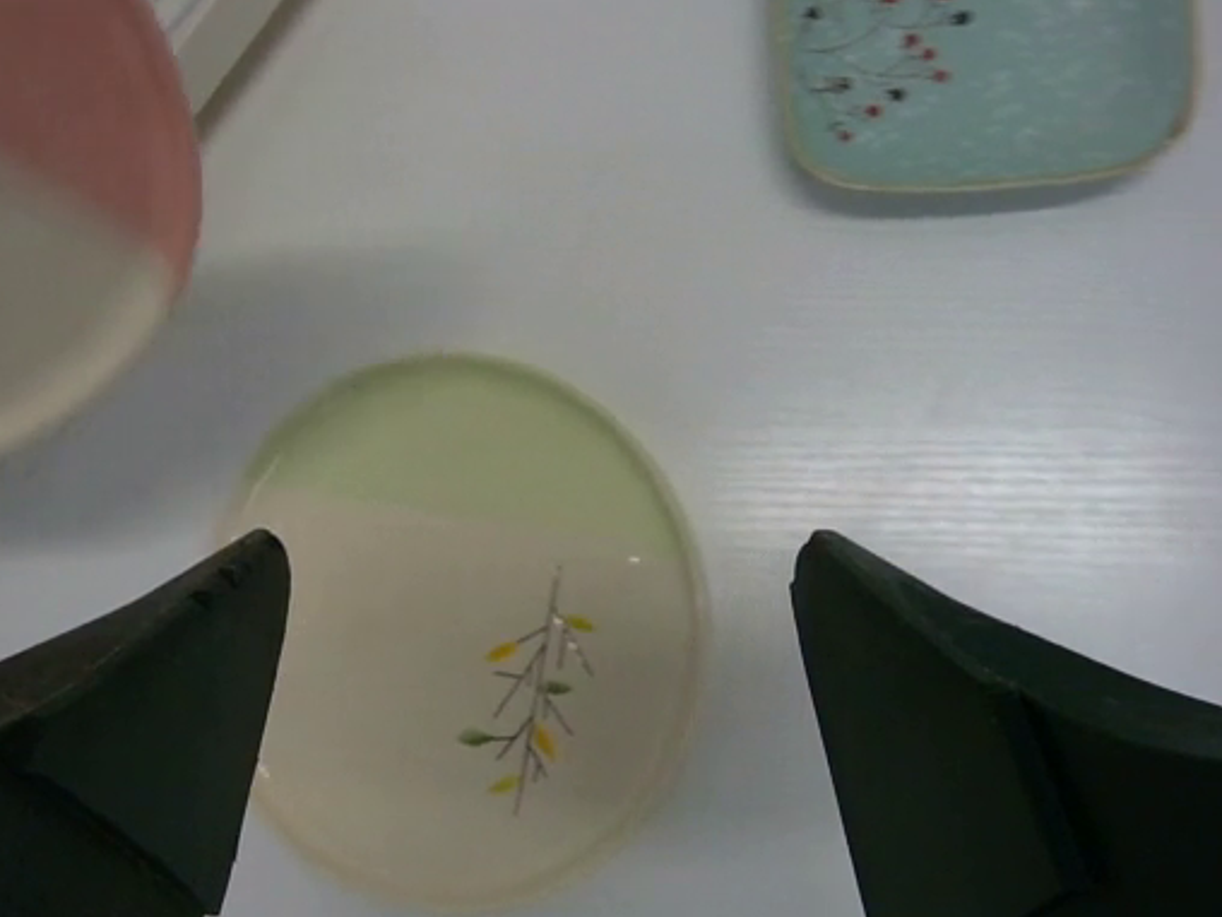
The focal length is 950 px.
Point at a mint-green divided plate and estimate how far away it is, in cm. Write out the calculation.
Position in the image: (985, 22)
Endpoints: (778, 7), (1191, 7)
Size in the image = 1191 - 778 = 413 px
Physical size ≈ 13.8 cm
Depth = focal length · physical size / size in the image = 950 · 13.8 / 413 = 31.7 cm
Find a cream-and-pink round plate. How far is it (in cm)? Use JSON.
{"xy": [22, 123], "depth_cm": 18.3}
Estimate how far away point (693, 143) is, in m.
0.37
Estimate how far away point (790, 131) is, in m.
0.34
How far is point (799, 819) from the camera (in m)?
0.33
